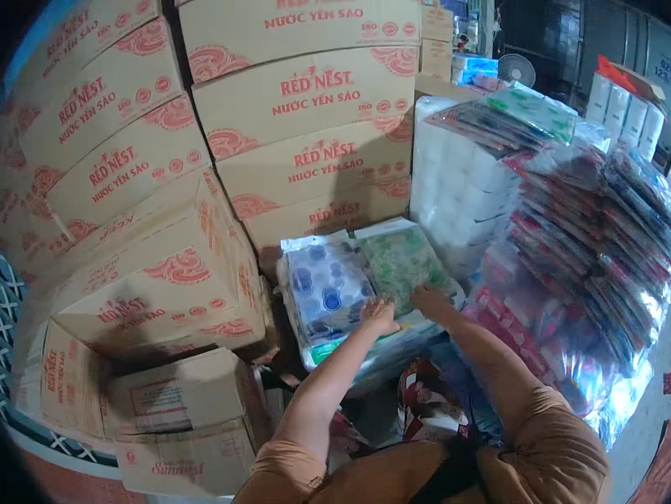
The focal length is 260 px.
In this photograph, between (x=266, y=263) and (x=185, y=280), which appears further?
(x=266, y=263)

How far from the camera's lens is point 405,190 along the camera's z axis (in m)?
0.87

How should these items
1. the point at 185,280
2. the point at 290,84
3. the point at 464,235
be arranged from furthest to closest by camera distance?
the point at 464,235
the point at 290,84
the point at 185,280

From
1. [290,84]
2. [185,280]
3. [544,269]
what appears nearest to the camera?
[544,269]

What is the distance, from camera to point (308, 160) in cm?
69.7

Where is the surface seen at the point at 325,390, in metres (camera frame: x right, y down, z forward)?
(-0.017, 0.192, 0.320)

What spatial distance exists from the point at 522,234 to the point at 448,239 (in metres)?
0.30

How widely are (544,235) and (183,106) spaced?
0.84 m

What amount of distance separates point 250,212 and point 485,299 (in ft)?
2.29

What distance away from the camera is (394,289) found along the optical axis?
2.267 ft

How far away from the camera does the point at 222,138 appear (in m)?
0.57

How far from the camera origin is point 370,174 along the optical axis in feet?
2.58

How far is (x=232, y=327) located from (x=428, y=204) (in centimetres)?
66.0

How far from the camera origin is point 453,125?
1.547ft

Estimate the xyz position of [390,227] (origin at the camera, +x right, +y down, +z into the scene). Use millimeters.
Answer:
(184, -83, 854)

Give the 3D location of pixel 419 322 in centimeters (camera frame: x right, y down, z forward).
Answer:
(22.7, 19.5, 66.1)

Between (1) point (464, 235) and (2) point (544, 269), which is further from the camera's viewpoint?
(1) point (464, 235)

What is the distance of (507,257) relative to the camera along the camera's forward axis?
0.45 metres

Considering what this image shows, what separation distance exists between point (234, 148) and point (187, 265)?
335 mm

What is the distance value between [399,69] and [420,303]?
0.61 metres

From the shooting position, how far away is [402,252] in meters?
0.76

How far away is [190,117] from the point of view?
0.49 metres

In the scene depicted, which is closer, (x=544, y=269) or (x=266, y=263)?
(x=544, y=269)
